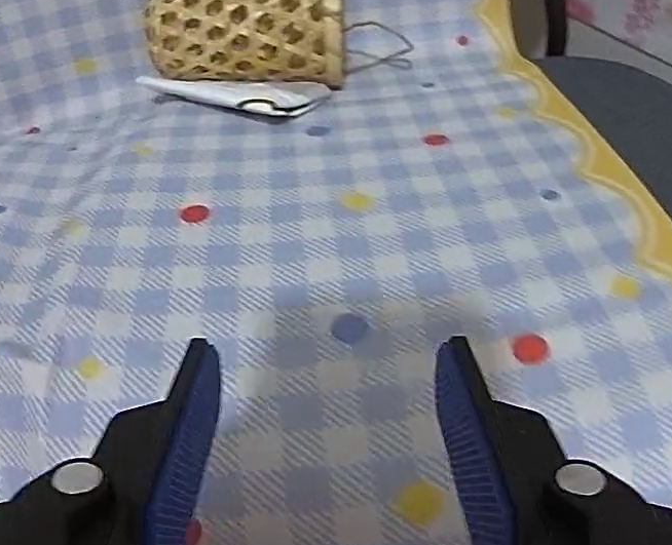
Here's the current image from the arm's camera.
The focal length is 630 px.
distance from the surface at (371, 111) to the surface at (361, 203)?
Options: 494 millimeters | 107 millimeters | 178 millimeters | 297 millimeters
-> 107 millimeters
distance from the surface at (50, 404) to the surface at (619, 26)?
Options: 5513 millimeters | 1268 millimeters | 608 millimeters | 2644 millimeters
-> 608 millimeters
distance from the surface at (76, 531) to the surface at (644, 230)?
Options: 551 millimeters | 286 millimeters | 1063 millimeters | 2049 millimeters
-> 286 millimeters
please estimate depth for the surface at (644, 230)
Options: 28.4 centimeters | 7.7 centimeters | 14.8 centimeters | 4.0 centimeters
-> 28.4 centimeters
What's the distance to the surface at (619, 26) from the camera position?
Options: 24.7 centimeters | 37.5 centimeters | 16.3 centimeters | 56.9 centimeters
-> 56.9 centimeters
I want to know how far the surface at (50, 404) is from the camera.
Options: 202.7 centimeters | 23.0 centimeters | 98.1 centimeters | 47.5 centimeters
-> 23.0 centimeters
